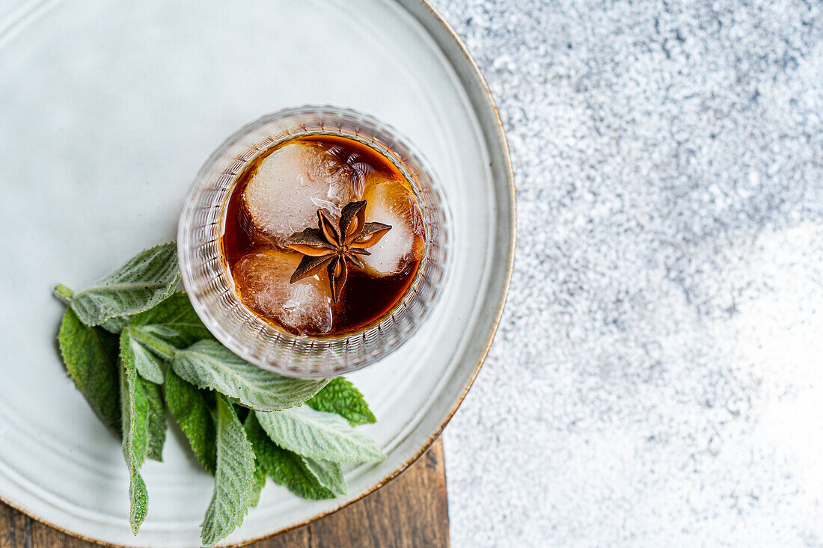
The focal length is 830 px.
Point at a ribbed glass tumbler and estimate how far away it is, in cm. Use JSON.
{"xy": [219, 276], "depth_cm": 28.1}
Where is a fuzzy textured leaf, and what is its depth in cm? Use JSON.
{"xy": [135, 440], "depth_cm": 26.5}
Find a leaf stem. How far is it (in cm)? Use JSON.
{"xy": [153, 343], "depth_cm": 28.4}
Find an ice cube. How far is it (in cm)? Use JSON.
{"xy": [295, 189], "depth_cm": 27.9}
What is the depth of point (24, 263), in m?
0.285
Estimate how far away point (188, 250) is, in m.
0.263
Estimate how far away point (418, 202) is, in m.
0.289
